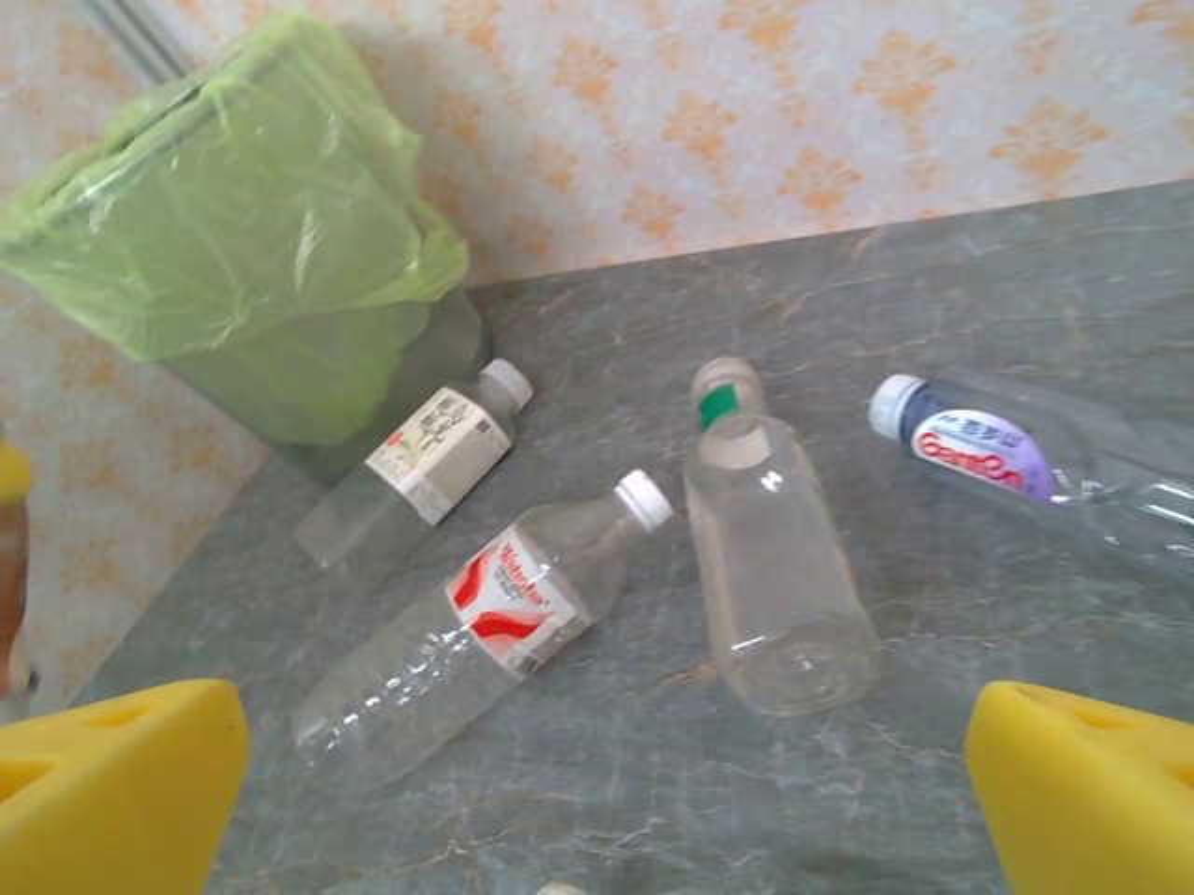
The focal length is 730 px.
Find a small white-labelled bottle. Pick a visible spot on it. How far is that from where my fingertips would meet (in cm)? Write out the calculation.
Where the fingertips would meet: at (607, 715), depth ≈ 9.3 cm
Small white-labelled bottle: at (392, 502), depth ≈ 49.1 cm
Ahead = object depth − fingertip depth = 49.1 − 9.3 = 39.8 cm
Right of the fingertips ≈ -14.3 cm
Down from the fingertips ≈ 0.6 cm
Distance = √(ahead² + right² + down²) = √(39.8² + (-14.3)² + 0.6²) = 42.3 cm
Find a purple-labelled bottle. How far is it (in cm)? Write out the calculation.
Position in the image: (1105, 476)
Edge pixels: (1024, 509), (1066, 398)
Size in pixels = √((1066 − 1024)² + (509 − 398)²) = 119 px
Actual size ≈ 4.8 cm
Distance = focal length × actual size / size in pixels = 730 × 4.8 / 119 = 29.4 cm
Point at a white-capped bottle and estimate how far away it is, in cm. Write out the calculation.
Position in the image: (545, 578)
Edge pixels: (316, 764), (657, 489)
Size in pixels = √((657 − 316)² + (764 − 489)²) = 438 px
Actual size ≈ 22.3 cm
Distance = focal length × actual size / size in pixels = 730 × 22.3 / 438 = 37.2 cm
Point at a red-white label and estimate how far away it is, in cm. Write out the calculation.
Position in the image: (519, 614)
Edge pixels: (474, 556), (554, 652)
Size in pixels = √((554 − 474)² + (652 − 556)²) = 125 px
Actual size ≈ 6.4 cm
Distance = focal length × actual size / size in pixels = 730 × 6.4 / 125 = 37.4 cm
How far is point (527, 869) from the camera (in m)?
0.324
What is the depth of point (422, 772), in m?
0.386
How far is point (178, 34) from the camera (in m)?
0.683
